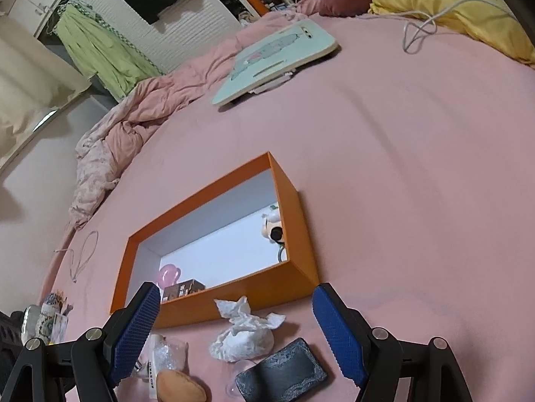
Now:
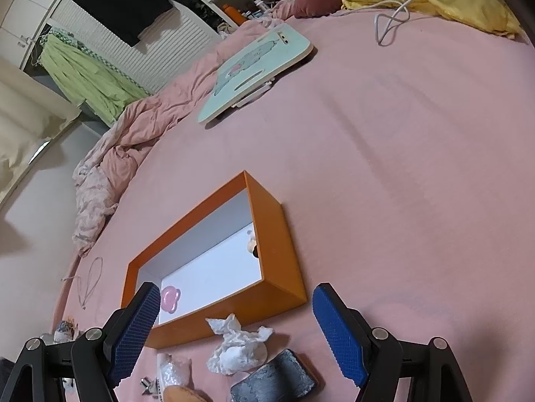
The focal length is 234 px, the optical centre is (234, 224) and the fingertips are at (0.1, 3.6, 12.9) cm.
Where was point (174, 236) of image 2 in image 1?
[184, 212]
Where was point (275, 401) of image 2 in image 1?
[282, 393]
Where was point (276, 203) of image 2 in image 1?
[294, 189]
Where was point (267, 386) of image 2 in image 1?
[276, 377]
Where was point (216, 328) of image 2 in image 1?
[225, 310]
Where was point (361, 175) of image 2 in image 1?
[380, 171]
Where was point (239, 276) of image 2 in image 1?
[251, 259]
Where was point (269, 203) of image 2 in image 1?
[288, 187]
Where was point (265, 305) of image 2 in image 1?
[275, 292]
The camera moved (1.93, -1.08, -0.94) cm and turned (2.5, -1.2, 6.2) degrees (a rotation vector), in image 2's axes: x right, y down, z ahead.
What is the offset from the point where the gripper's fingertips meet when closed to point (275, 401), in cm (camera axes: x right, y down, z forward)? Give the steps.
In image 1: (282, 393)
Lens distortion: too large to triangulate
Depth by eye ≈ 13.0 cm
Right of the camera ≈ 2.9 cm
Down from the camera ≈ 12.7 cm
From the fingertips = (right, down, depth) - fingertips = (2.9, 12.7, 13.0) - (0.1, 3.6, 12.9) = (2.8, 9.1, 0.1) cm
Between the fingers? no
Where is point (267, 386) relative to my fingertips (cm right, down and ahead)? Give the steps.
In image 1: (276, 377)
Lens distortion: too large to triangulate
Depth by eye ≈ 14.1 cm
Right of the camera ≈ 2.4 cm
Down from the camera ≈ 12.0 cm
From the fingertips = (right, down, depth) - fingertips = (2.4, 12.0, 14.1) - (0.1, 3.6, 12.9) = (2.3, 8.4, 1.2) cm
Between the fingers? no
